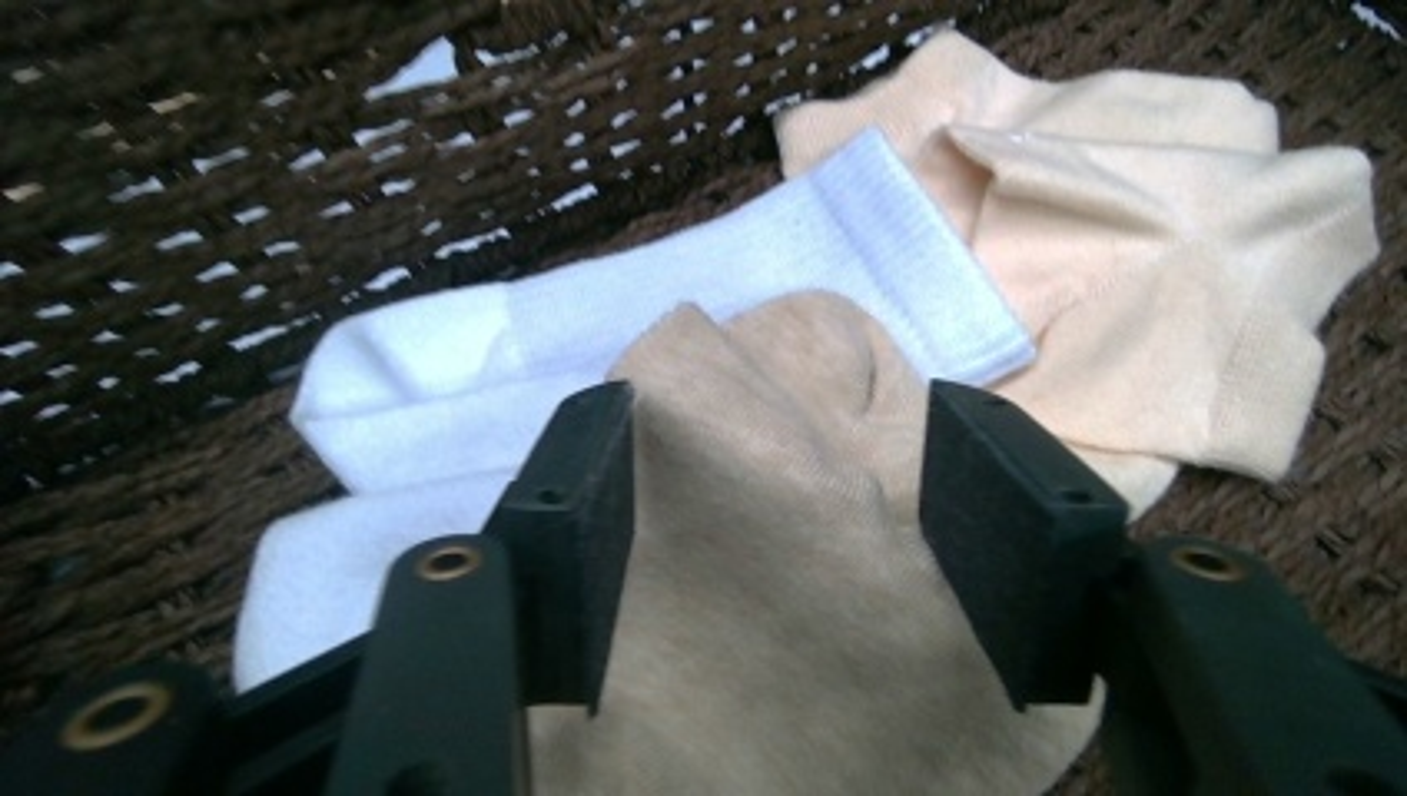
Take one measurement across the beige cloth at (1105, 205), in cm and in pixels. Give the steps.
True size: about 12.5 cm
Endpoints: (928, 46), (1313, 392)
Apparent size = sqrt((1313 - 928)^2 + (392 - 46)^2) = 518 px
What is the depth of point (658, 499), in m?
0.099
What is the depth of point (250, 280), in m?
0.154
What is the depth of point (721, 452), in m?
0.094
